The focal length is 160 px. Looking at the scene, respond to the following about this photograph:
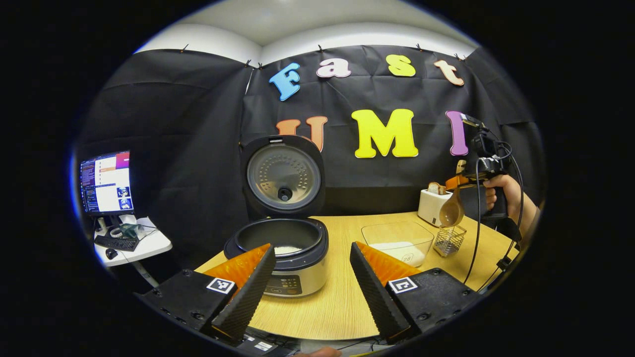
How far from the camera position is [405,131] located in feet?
2.199

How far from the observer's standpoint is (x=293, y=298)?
24.5 cm

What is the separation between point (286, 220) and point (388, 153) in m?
0.616

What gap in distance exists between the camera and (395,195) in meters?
0.751

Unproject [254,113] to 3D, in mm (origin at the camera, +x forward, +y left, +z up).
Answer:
(910, 417, 510)

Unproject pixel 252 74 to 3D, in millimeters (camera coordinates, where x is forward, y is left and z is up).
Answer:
(914, 515, 963)

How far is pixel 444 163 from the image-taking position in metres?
0.616

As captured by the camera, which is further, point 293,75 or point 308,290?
point 293,75

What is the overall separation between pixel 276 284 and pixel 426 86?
3.697 ft

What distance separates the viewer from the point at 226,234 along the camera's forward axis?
33.22 inches

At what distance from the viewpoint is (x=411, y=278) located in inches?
2.42

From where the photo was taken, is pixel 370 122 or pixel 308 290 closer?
pixel 308 290

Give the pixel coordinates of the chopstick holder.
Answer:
[449, 240]

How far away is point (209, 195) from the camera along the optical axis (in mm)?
776

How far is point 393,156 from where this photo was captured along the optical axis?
0.719m

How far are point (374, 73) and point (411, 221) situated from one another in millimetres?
940

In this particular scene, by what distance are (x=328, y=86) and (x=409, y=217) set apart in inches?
37.73

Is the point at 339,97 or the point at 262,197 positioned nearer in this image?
the point at 262,197
